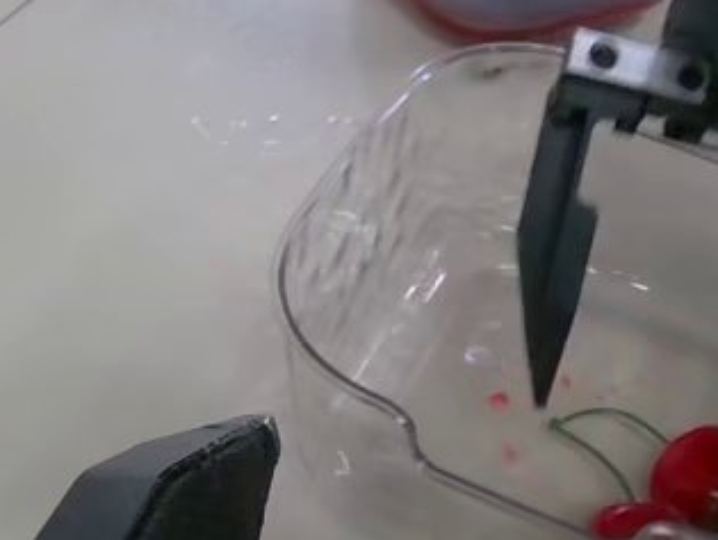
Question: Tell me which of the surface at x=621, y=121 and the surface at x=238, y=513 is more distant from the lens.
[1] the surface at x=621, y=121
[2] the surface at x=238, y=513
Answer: 1

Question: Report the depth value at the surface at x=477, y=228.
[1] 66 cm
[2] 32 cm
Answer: 2

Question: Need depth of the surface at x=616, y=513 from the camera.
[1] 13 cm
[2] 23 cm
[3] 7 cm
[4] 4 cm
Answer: 2

